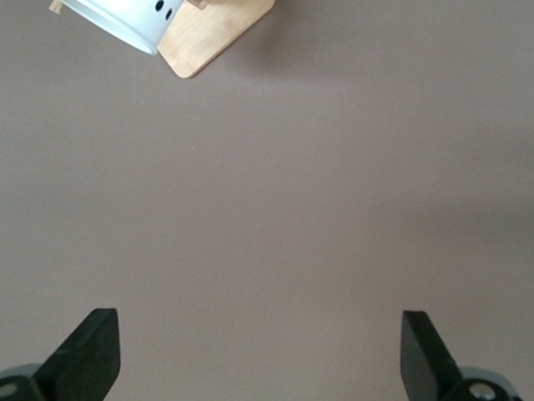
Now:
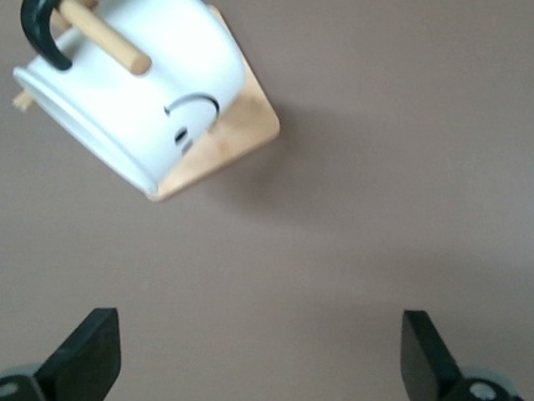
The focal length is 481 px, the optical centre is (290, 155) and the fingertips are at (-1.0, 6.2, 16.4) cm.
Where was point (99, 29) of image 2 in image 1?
out of view
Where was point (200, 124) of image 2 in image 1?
out of view
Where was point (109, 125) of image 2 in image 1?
[105, 4]
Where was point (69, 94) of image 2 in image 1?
out of view
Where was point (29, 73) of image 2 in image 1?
out of view
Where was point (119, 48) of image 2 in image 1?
out of view
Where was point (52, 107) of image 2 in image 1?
[74, 4]
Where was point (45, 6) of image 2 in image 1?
out of view
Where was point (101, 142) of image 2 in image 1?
[111, 22]
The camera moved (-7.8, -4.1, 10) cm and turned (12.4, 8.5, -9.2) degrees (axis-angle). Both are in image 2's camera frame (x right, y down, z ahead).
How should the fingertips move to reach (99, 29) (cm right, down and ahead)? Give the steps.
In image 1: out of view, so can't triangulate
Depth by eye ≈ 19.3 cm
Right of the camera = (x - centre x) × depth / focal length = (99 - 290) × 19.3 / 481 = -7.7 cm
Down from the camera = (y - centre y) × depth / focal length = (29 - 155) × 19.3 / 481 = -5.1 cm
From the fingertips = (right, down, depth) - fingertips = (-7.7, -5.1, 19.3) - (-1.0, 6.2, 16.4) = (-6.7, -11.3, 2.9) cm
Between the fingers? no
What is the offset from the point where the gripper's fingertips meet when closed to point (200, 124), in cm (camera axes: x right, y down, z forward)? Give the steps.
In image 1: out of view, so can't triangulate
Depth by eye ≈ 26.0 cm
Right of the camera = (x - centre x) × depth / focal length = (200 - 290) × 26.0 / 481 = -4.9 cm
Down from the camera = (y - centre y) × depth / focal length = (124 - 155) × 26.0 / 481 = -1.7 cm
From the fingertips = (right, down, depth) - fingertips = (-4.9, -1.7, 26.0) - (-1.0, 6.2, 16.4) = (-3.9, -7.9, 9.6) cm
Between the fingers? no
